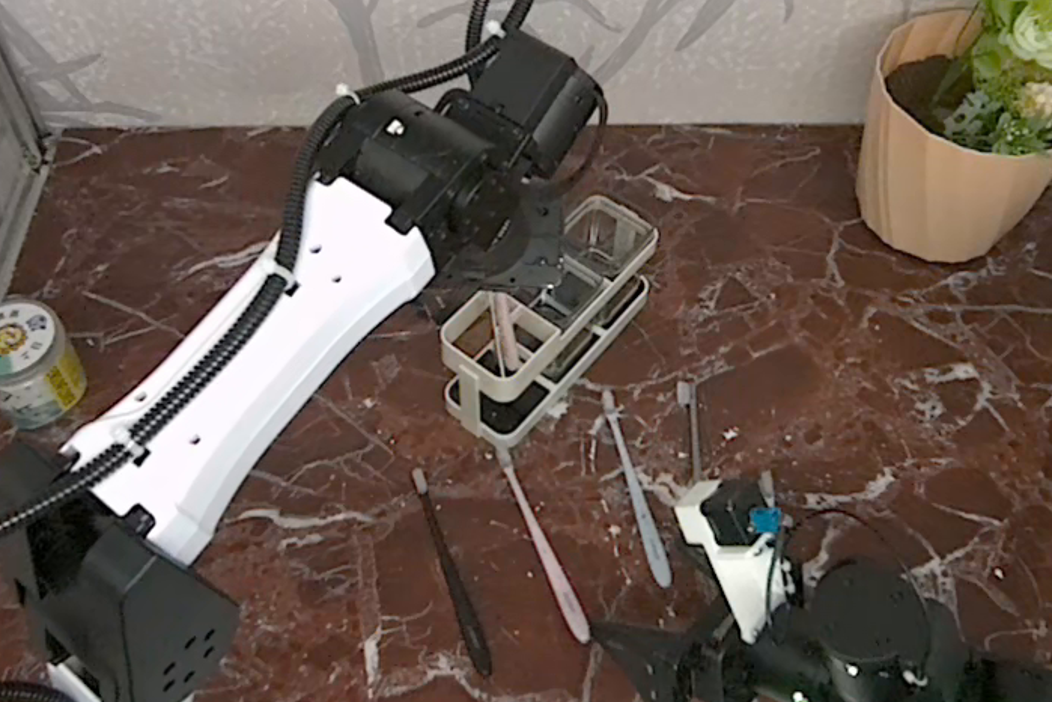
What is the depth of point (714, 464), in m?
0.98
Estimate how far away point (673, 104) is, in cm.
125.1
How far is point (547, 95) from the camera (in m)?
0.59
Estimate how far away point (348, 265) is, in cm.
50.6
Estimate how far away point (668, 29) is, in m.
1.18
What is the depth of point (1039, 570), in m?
0.92
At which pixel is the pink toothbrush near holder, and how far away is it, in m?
(572, 607), 0.886 m
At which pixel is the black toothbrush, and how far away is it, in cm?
(480, 644), 87.7 cm
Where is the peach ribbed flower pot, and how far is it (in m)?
(923, 187), 1.022 m
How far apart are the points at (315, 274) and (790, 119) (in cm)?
87.3
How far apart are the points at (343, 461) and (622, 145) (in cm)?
48.2
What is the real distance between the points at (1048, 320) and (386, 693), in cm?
70.8
